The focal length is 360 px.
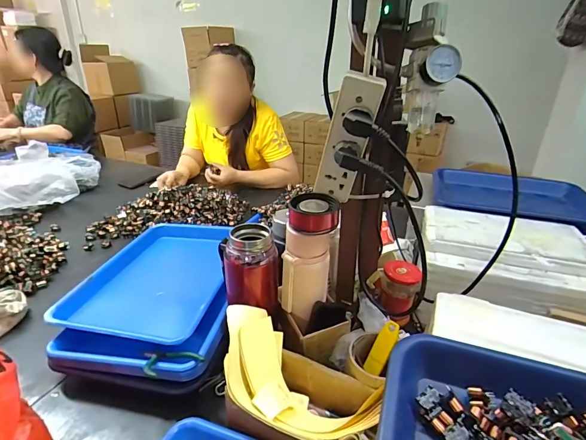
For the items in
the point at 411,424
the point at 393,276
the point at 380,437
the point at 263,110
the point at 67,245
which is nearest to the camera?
the point at 380,437

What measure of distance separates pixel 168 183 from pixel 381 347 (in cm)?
97.3

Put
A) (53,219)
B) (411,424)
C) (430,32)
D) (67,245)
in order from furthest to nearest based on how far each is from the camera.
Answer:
(53,219) > (67,245) > (430,32) > (411,424)

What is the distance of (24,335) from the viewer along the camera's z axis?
2.121 ft

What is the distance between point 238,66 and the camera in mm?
1186

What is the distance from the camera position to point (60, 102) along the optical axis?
1.777m

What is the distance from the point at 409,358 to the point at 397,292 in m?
0.282

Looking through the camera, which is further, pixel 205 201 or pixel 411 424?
pixel 205 201

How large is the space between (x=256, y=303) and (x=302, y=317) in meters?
0.078

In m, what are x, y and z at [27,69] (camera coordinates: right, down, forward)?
(-1.362, -0.772, 1.825)

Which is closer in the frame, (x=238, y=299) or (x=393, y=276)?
(x=238, y=299)

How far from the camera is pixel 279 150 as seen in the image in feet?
4.335

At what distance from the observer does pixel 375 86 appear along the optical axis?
417 millimetres

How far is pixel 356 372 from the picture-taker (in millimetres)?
460

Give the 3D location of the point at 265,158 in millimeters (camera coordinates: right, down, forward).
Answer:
(-104, -237, 1359)

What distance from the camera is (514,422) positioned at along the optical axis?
11.57 inches

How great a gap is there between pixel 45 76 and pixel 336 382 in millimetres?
2153

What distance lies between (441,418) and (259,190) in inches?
43.99

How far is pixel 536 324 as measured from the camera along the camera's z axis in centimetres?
42.6

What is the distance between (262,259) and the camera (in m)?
0.519

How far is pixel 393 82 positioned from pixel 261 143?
911 mm

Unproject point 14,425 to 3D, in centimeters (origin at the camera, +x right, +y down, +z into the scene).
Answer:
(-29.5, 21.8, 37.7)
